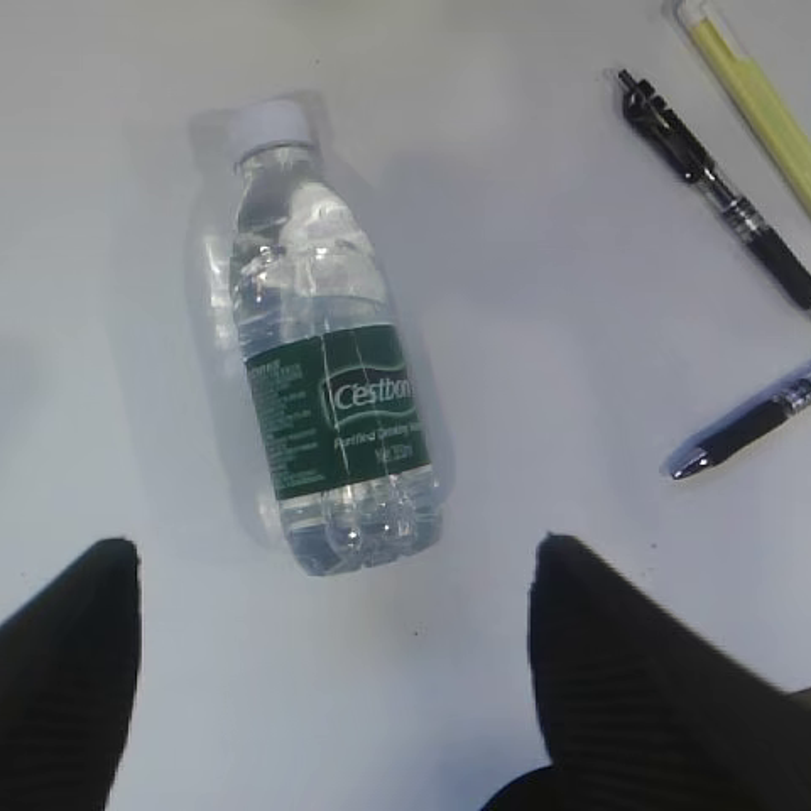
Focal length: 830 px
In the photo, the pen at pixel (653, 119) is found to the right of the gripper.
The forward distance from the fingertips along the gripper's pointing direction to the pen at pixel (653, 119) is 27.6 cm.
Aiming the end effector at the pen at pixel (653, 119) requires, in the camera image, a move up.
